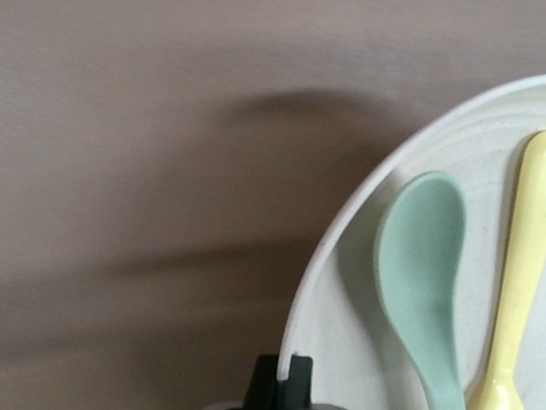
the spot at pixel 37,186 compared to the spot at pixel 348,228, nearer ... the spot at pixel 348,228
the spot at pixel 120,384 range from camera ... 23.9 cm
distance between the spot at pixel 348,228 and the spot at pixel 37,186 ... 13.4 cm
